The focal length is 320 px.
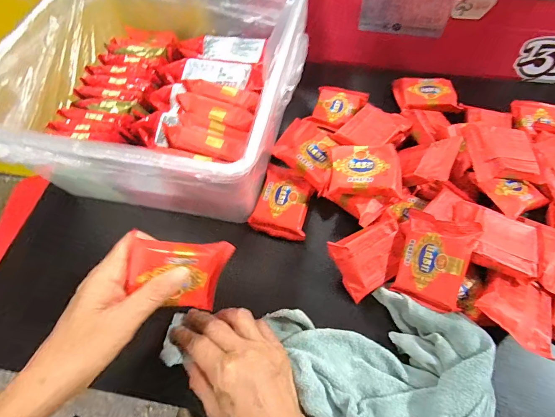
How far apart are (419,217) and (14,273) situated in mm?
448

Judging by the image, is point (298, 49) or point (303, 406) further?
point (298, 49)

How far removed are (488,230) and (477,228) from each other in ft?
0.12

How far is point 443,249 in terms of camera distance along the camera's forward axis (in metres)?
0.29

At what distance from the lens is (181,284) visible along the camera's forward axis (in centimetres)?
28.2

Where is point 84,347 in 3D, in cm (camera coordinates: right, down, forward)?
(-13.3, 9.6, 23.2)

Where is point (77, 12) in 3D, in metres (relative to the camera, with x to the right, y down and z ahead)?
(-0.254, -0.250, 0.429)

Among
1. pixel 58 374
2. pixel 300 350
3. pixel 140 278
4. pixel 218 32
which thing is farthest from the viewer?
pixel 218 32

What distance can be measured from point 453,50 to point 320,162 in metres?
0.31

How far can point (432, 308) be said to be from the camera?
11.64 inches

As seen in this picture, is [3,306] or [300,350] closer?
[300,350]

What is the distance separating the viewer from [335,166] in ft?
1.18

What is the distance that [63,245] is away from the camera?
16.54 inches

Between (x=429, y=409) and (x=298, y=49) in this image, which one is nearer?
(x=429, y=409)

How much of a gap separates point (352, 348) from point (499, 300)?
0.14 meters

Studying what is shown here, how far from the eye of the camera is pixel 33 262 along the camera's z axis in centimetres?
39.4

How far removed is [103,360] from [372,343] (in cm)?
22.8

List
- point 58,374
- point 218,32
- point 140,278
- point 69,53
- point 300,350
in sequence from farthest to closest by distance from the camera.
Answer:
point 218,32 → point 69,53 → point 300,350 → point 140,278 → point 58,374

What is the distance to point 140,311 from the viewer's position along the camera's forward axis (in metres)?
0.26

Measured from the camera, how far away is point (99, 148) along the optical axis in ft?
0.95

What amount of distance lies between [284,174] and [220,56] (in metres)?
0.19

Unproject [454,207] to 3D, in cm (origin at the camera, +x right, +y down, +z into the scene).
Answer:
(19.0, -0.1, 33.8)

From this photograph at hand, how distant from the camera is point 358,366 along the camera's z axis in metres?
0.30
